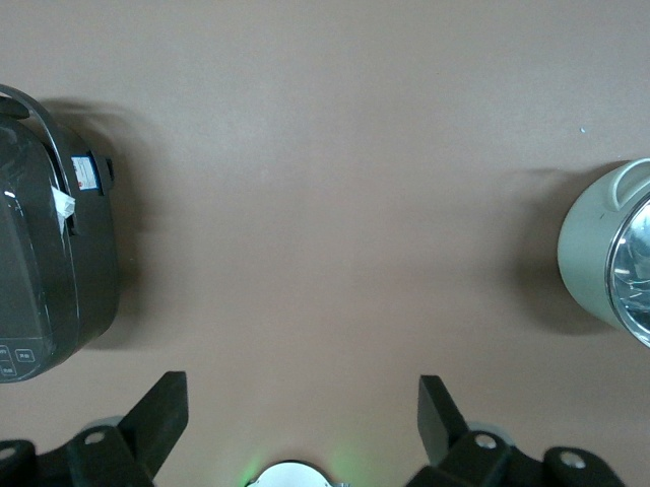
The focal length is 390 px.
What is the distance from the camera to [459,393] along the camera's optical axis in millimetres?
666

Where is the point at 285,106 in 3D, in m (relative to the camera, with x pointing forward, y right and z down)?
(0.586, -0.063, -0.212)

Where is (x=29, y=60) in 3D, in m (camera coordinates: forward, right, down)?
(0.594, -0.453, -0.285)

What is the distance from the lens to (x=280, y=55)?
0.571 m

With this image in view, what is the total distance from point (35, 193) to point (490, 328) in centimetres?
66.6

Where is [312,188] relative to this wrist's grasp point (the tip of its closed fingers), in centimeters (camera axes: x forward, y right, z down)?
(44.4, -1.4, -15.4)

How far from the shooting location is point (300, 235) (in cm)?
62.6

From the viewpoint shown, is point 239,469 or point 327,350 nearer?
point 327,350

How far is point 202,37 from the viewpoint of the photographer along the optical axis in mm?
572

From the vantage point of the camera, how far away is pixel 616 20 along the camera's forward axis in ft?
1.755

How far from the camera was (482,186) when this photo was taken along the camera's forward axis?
1.942 feet

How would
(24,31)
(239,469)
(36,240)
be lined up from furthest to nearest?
1. (239,469)
2. (24,31)
3. (36,240)

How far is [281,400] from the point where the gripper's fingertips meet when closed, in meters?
0.571

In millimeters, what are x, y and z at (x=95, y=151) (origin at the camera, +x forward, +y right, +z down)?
(573, -341, -141)

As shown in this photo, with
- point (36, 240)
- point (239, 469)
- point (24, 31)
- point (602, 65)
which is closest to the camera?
point (36, 240)

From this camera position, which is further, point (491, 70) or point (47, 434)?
point (47, 434)

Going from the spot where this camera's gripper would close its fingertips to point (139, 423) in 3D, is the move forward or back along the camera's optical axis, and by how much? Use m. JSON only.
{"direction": "back", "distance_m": 0.049}

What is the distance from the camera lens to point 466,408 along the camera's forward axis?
0.671m

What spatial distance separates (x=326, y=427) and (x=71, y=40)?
74.6 cm

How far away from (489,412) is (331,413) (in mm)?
271

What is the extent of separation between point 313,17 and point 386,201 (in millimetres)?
284

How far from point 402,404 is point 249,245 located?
14.89 inches

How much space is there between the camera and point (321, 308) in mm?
650

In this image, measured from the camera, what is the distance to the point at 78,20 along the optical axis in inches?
22.74

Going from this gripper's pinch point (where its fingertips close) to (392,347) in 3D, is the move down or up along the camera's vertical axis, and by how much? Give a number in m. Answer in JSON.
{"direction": "down", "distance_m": 0.104}

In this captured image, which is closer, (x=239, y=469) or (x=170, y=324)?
(x=170, y=324)

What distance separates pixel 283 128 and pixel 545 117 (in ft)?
1.258
